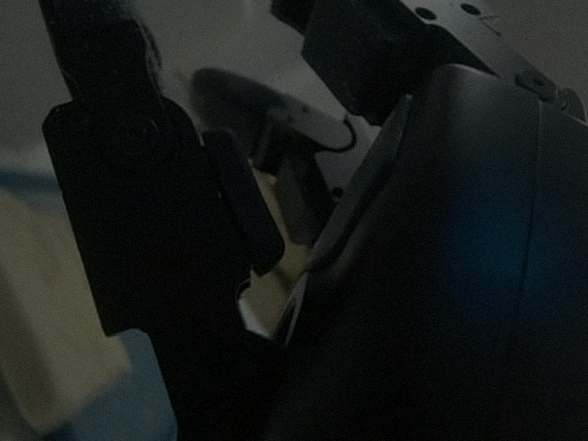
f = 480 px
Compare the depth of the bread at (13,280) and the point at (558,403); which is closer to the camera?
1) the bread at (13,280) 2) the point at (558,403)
2

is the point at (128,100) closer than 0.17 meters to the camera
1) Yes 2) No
1

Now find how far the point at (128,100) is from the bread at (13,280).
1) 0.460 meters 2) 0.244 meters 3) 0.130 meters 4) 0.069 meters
3

